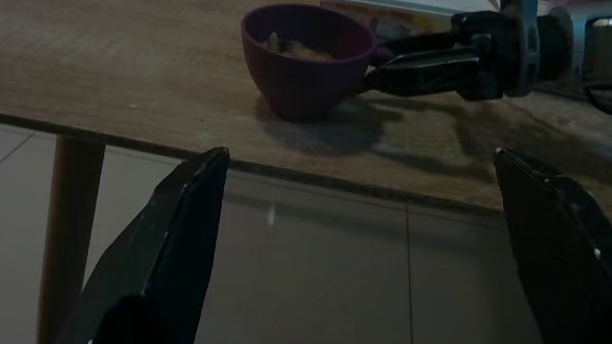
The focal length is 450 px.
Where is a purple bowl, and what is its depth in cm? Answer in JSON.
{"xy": [300, 88], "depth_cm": 29.2}
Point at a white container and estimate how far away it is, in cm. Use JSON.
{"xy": [402, 0], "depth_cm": 43.5}
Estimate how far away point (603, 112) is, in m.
0.43
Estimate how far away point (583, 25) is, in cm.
29.4
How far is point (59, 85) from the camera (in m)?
0.31
